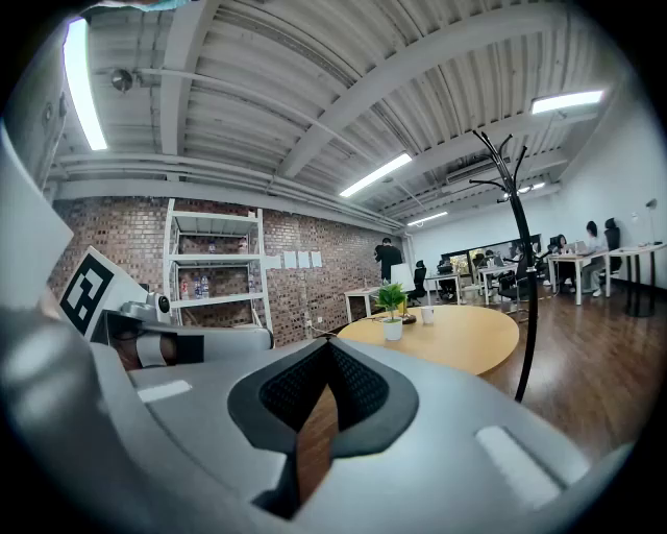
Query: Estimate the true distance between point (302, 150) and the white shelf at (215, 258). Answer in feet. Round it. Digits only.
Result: 6
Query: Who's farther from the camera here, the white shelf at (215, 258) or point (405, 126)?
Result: point (405, 126)
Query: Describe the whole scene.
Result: This is a wide-angle view of an office with a brick wall, a dark wooden floor and a white ceiling with exposed beams and strip lights. A table with a small potted plant stands beyond the gripper, near a white shelving unit and a black coat stand. Several people are in the background, some of them at desks.
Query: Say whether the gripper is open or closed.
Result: Partly open
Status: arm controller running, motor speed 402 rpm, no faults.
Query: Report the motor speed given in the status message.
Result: 402 rpm
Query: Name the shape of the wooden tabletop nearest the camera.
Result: Round
